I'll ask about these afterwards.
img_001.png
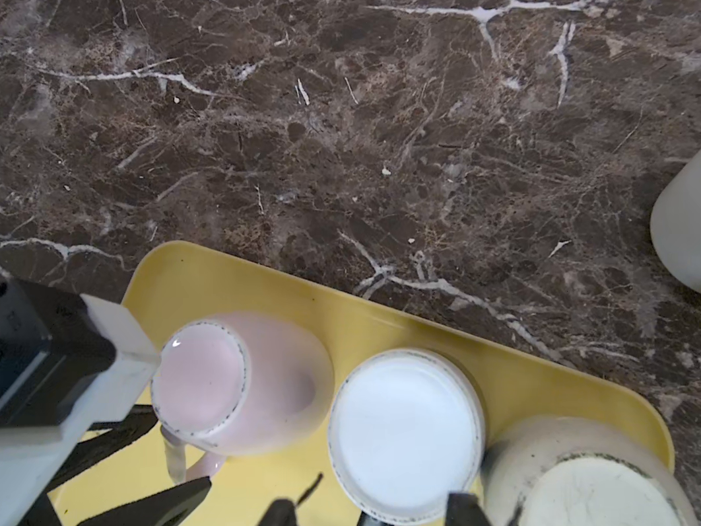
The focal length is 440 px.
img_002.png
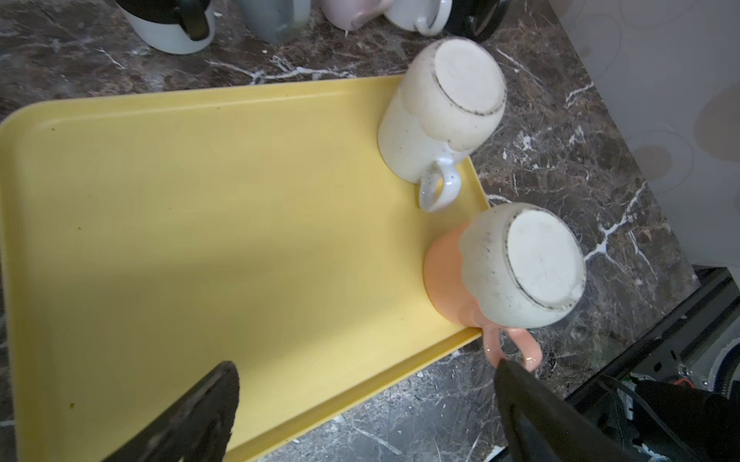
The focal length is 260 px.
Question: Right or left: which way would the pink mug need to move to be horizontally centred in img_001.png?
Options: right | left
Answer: right

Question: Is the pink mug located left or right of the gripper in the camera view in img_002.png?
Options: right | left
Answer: right

